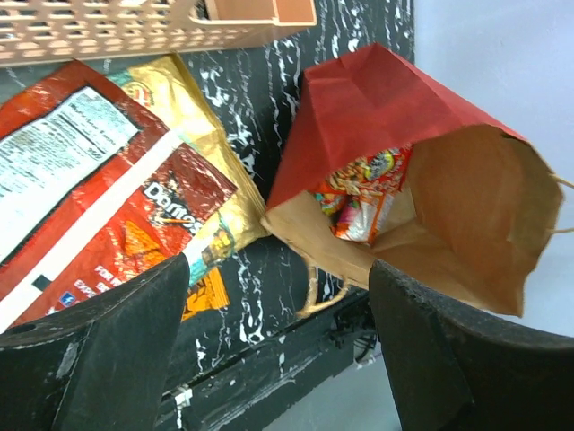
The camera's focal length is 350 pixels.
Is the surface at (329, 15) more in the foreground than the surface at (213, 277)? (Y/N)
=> N.
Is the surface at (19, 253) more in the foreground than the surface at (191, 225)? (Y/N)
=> Y.
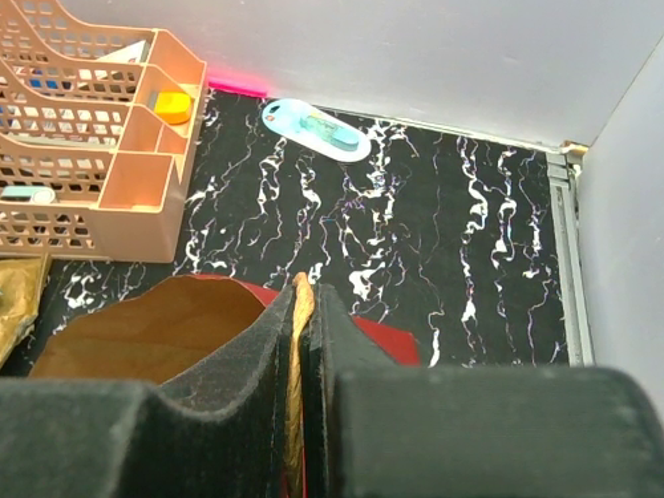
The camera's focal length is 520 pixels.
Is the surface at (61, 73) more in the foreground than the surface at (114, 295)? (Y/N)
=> N.
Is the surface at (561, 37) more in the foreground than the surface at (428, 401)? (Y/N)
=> N.
